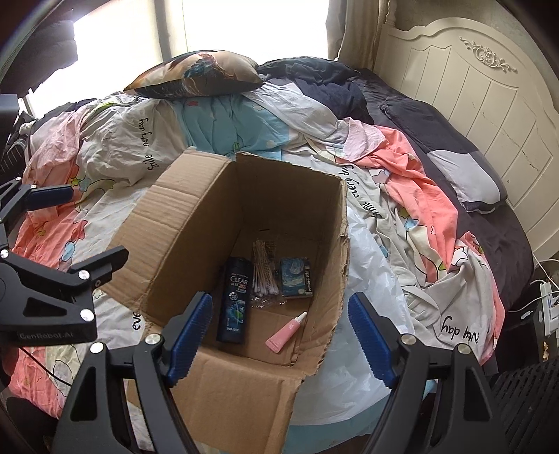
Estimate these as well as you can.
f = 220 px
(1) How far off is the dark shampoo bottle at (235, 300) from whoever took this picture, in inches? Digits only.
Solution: 11.5
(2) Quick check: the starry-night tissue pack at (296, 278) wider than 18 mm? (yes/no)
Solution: Yes
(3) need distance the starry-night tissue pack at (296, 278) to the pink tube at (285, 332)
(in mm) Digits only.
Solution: 84
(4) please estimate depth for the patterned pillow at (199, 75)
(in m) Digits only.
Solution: 0.409
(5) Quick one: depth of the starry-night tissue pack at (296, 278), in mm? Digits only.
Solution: 322
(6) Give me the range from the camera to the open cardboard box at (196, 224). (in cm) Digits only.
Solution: 23.6
